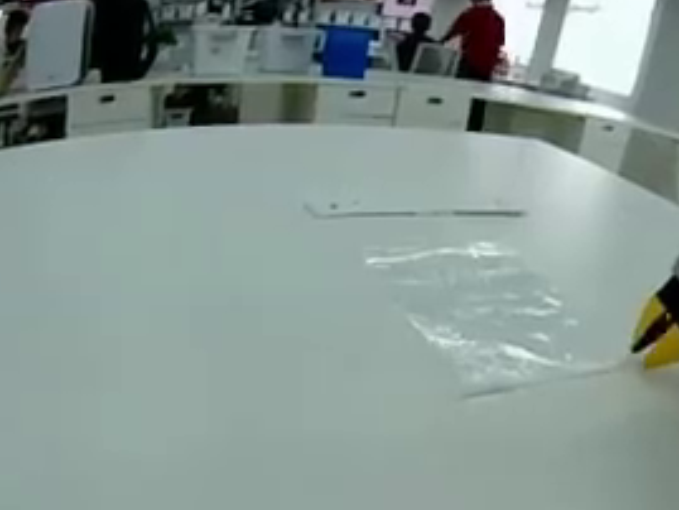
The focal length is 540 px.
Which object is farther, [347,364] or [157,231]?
[157,231]

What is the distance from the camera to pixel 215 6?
19.057 feet

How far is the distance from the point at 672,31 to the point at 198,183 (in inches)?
173.64

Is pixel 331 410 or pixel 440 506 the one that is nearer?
pixel 440 506

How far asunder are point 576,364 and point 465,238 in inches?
9.74

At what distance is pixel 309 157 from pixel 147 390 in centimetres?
61.5

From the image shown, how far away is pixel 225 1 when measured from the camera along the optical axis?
579.1 cm

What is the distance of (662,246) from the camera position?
64.4 cm

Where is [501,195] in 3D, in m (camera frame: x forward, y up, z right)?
(0.771, 0.091, 0.235)

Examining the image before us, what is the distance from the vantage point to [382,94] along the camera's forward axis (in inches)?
99.73

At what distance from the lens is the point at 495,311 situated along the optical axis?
429 millimetres

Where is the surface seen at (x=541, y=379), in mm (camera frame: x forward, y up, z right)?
(340, -85, 137)

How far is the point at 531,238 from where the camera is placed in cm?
60.8

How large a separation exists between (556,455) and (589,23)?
20.692ft

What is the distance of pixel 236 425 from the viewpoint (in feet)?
0.958

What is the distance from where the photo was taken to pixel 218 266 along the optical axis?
482 mm

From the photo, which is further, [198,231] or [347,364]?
[198,231]

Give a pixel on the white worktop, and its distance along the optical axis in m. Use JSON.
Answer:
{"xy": [76, 405], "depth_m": 0.299}
